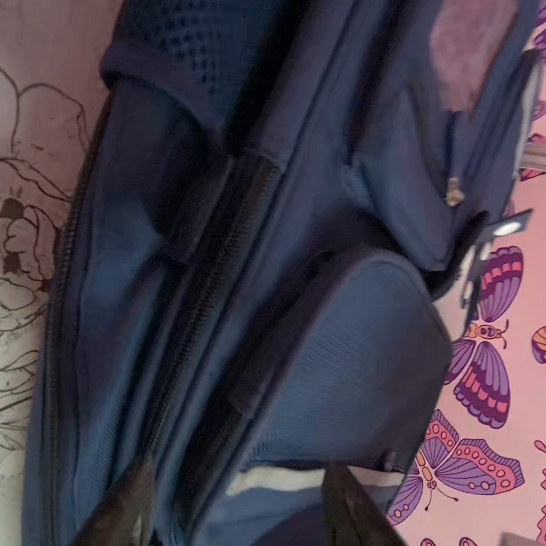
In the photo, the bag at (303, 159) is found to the right of the gripper.
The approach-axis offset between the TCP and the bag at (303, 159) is 0.041 m.
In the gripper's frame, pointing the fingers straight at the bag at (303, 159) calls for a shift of 0.020 m right and 0.072 m up.
